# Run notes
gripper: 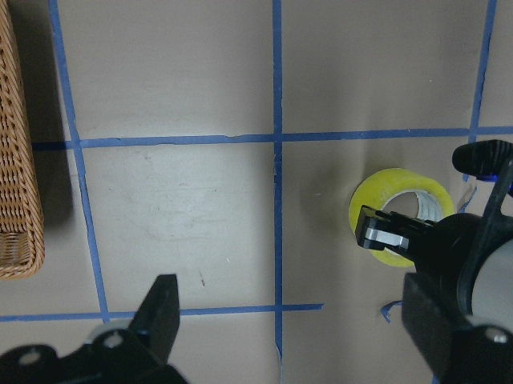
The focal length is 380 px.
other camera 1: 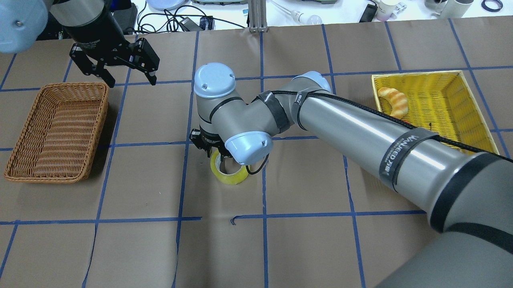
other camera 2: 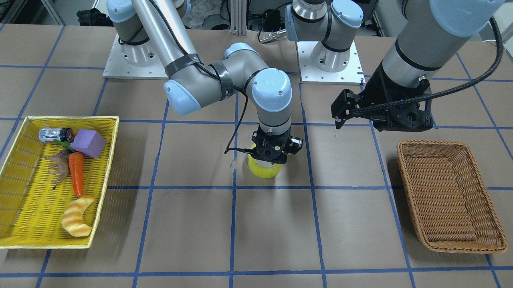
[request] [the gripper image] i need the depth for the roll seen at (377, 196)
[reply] Roughly 42 centimeters.
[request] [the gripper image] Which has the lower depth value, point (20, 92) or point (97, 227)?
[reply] Point (20, 92).
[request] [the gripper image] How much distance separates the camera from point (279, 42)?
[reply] Roughly 41 centimeters.
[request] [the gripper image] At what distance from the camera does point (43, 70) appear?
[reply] Roughly 41 centimeters.
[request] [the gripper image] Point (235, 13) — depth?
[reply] Roughly 40 centimeters.
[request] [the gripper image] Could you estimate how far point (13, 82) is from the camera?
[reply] Roughly 35 centimeters.
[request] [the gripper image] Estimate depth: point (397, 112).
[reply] Roughly 44 centimeters.
